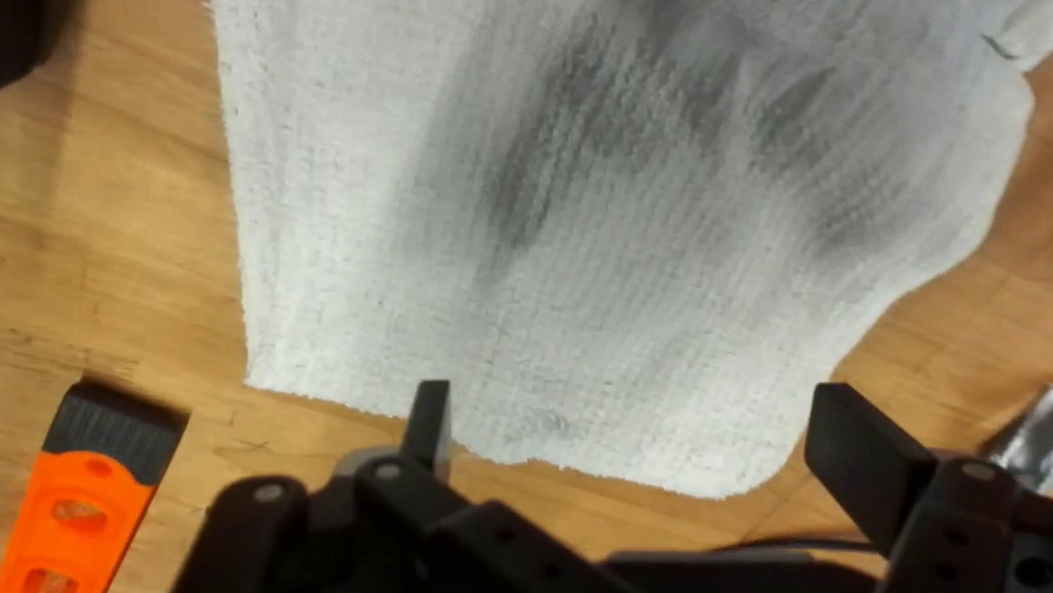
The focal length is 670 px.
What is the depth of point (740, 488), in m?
0.259
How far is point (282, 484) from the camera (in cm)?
10.9
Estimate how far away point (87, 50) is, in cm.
18.0
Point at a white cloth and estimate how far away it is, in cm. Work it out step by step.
Position in the image: (606, 185)
Endpoints: (239, 237), (982, 237)
Span in the image = 982 - 239 = 743 px
True span: about 22.2 cm
Depth = focal length * true span / span in the image = 670 * 22.2 / 743 = 20.0 cm
